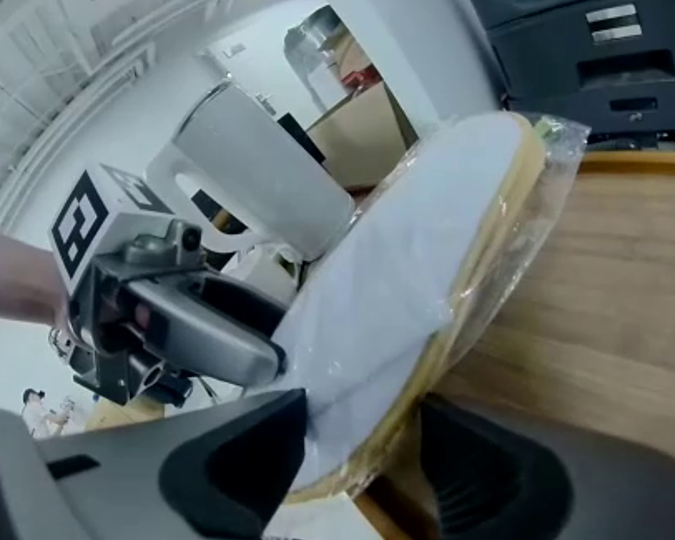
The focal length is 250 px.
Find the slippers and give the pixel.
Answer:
[411,268]

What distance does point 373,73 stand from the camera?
37.14 inches

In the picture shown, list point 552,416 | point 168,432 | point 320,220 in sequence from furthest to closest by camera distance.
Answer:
point 320,220 > point 552,416 > point 168,432

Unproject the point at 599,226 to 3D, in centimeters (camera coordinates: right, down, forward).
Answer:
(16.9, -3.0, 11.2)

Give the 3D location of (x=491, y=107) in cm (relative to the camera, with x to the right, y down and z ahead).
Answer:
(48.9, -54.4, 65.1)

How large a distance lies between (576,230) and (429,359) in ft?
0.476

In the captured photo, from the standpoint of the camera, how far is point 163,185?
270 mm

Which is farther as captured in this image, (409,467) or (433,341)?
(409,467)

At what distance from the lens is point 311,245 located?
0.364 m

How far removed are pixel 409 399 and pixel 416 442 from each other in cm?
6.8

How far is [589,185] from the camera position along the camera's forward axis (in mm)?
130

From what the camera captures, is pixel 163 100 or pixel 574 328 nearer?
pixel 574 328

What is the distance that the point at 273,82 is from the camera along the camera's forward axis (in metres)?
2.832

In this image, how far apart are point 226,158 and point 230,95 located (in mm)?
80

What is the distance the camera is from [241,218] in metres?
0.338

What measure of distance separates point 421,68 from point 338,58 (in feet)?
2.638

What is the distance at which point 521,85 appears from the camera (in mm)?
420

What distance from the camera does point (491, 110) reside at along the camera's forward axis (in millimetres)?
653
